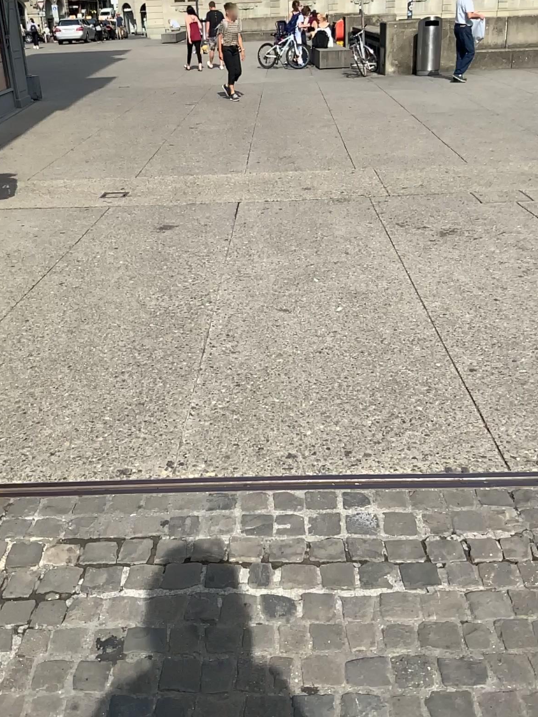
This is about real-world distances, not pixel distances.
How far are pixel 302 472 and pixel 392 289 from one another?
196cm

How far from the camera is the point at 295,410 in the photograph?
2.97m

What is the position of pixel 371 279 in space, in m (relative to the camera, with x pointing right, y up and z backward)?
(0.62, 0.48, -4.43)

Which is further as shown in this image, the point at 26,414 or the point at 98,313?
the point at 98,313

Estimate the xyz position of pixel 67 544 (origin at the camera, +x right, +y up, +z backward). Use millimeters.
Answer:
(-602, -557, -2226)

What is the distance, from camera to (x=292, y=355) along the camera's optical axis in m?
3.48

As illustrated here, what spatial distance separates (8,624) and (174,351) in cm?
177

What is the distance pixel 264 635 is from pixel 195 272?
308 cm

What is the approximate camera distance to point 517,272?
4454mm

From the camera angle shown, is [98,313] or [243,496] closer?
[243,496]

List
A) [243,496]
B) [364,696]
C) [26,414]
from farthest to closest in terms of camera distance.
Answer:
1. [26,414]
2. [243,496]
3. [364,696]

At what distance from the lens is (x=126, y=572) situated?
211 centimetres

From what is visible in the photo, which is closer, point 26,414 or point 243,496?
point 243,496

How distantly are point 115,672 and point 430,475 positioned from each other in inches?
47.6

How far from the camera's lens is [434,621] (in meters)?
1.92

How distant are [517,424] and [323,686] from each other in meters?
1.43

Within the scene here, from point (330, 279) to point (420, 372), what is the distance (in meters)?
1.37

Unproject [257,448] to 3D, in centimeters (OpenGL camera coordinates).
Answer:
(-4, -33, -272)

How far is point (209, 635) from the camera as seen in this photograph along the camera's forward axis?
1.90 m

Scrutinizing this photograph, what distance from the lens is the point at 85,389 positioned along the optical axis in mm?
3194

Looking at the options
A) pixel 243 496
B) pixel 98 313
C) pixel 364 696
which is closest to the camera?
pixel 364 696

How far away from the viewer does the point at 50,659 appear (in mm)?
1846

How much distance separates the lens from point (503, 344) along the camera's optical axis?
11.5 feet
